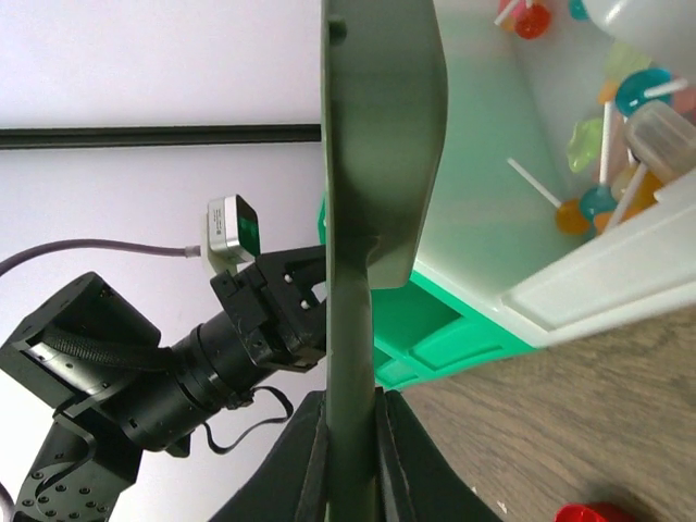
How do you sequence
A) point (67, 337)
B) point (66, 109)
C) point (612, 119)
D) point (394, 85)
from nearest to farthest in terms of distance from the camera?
point (394, 85) < point (612, 119) < point (67, 337) < point (66, 109)

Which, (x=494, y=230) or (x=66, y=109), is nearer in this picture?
(x=494, y=230)

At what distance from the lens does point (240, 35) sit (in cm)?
55.6

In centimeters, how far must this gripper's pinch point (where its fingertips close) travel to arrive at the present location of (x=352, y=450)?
2.2

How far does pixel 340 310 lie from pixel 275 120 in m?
0.804

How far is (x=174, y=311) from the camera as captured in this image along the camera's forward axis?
805 millimetres

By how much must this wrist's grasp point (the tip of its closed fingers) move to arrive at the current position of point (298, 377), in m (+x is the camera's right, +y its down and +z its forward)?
(-0.095, 0.197, 0.746)

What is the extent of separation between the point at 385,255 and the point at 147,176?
2.684ft

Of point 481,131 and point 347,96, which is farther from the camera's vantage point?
point 481,131

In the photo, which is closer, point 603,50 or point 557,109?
point 603,50

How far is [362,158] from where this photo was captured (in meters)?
0.084

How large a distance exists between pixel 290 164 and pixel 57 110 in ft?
1.345

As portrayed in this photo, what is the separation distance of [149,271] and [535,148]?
75.9 centimetres

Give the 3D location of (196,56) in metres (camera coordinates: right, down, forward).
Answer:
(-0.211, -0.288, 0.592)

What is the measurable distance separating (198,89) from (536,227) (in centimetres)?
64.6

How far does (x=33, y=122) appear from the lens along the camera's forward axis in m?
0.737

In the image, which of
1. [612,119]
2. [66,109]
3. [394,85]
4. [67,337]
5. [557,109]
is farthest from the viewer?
[66,109]

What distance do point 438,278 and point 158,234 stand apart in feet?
2.486

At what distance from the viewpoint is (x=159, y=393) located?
27.4cm

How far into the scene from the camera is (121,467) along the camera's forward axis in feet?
0.898

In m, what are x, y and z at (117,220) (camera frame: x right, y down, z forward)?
(-0.430, -0.077, 0.796)

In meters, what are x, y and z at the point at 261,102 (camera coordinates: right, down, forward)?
(-0.149, -0.280, 0.749)

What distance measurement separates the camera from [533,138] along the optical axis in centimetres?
20.7

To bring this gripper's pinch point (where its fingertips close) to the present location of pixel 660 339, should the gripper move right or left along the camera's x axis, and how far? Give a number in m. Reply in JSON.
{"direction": "right", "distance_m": 0.113}

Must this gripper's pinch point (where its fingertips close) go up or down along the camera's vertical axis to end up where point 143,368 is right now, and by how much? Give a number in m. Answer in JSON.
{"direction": "down", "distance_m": 0.032}

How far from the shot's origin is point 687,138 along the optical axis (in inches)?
5.21

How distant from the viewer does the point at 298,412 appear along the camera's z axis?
7.9 centimetres
